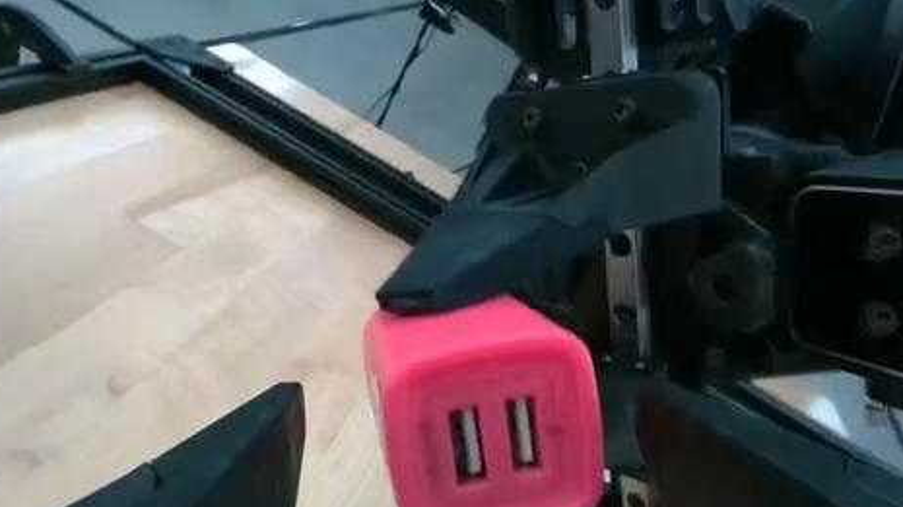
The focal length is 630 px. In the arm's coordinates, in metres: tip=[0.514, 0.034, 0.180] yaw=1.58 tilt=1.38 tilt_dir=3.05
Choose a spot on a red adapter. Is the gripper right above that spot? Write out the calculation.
Red adapter: pixel (486, 393)
Where the gripper would land: (469, 402)
Offset right in the image: about -0.004 m
Offset up in the image: about -0.011 m
Image right, in the arm's axes = (cos(yaw), sin(yaw)) = (cos(1.58), sin(1.58)) = (-0.009, 1.000)
Image up, in the arm's axes = (-sin(yaw), cos(yaw)) = (-1.000, -0.009)
Move = offset right * image right + offset up * image up = -0.004 * (-0.009, 1.000) + (-0.011) * (-1.000, -0.009) = (0.011, -0.004) m
Target = tip + move = (0.514, 0.034) + (0.011, -0.004) = (0.525, 0.030) m
Length of the move = sqrt(0.011^2 + (-0.004)^2) = 0.012 m
Lined up (within 0.02 m)? 0.012 < 0.02, so yes
